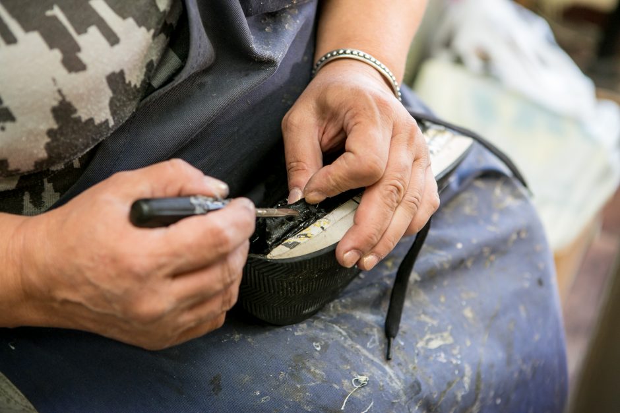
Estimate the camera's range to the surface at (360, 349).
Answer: 692 millimetres.
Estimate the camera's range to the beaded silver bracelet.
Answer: 769 millimetres.
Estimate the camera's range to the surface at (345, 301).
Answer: 740 millimetres.
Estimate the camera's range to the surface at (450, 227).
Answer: 841 millimetres.
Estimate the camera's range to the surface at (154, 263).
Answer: 542 millimetres.
